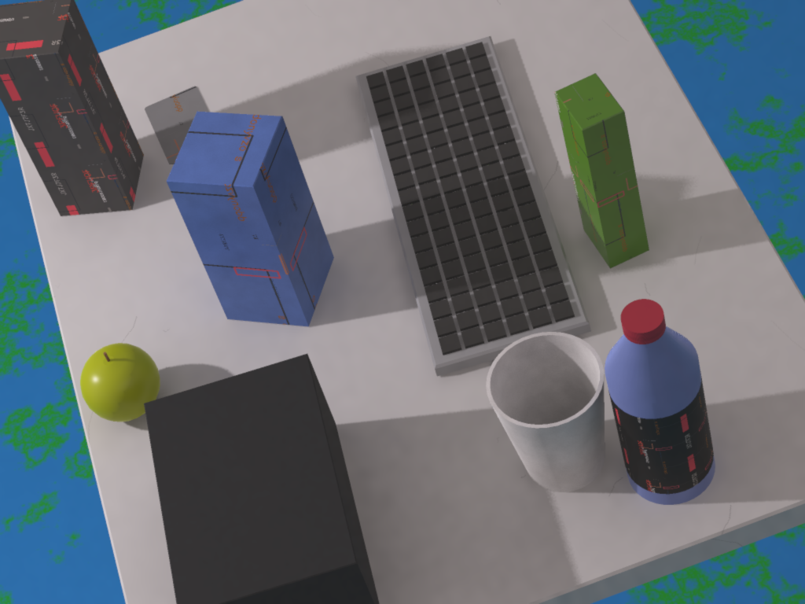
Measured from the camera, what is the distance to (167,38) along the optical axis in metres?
1.976

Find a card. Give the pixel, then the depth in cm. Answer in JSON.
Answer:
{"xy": [174, 119], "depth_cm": 190.0}

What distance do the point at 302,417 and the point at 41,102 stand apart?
0.406 meters

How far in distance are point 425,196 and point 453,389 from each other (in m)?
0.200

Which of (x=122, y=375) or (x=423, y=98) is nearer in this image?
(x=122, y=375)

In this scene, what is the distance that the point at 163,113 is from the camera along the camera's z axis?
1908 millimetres

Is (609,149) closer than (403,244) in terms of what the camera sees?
Yes

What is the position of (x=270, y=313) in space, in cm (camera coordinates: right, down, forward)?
(-11.2, 1.0, 170.6)

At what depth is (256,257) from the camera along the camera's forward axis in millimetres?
1646

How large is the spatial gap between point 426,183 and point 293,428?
1.070 feet

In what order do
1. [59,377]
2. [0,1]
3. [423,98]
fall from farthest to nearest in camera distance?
1. [0,1]
2. [59,377]
3. [423,98]

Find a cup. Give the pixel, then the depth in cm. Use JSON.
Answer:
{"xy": [549, 395], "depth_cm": 156.0}

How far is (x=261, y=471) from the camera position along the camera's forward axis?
4.926 feet

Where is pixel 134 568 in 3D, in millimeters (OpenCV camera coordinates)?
(-210, 209, 1590)

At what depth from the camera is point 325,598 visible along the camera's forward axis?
1458mm

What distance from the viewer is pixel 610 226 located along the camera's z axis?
1.641 meters

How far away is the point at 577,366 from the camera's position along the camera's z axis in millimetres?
1527

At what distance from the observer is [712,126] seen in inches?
114.60

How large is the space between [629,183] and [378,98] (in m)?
0.314
